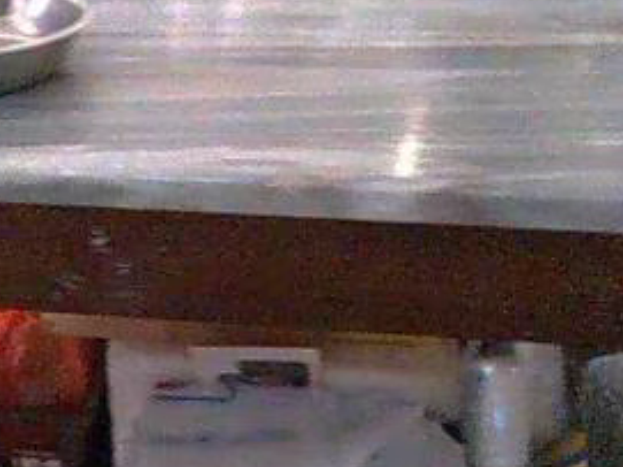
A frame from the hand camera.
<question>How far does the surface at x=428, y=392 lie from the point of view of this shot? Tell me briefly.</question>
<answer>1.01 m.</answer>
<question>How far does the surface at x=511, y=272 lie from the point of view of this shot? Tell me briefly.</question>
<answer>0.41 m.</answer>
<question>How far does the surface at x=256, y=261 lie from the point of view of this shot? Tell me briefly.</question>
<answer>0.41 m.</answer>
<question>How far does the surface at x=598, y=254 lie from the point of view of this shot? Tell me briefly.</question>
<answer>0.41 m.</answer>
<question>How far does the surface at x=568, y=56 lie from the point of view of this shot? Tell me briefly.</question>
<answer>0.56 m.</answer>
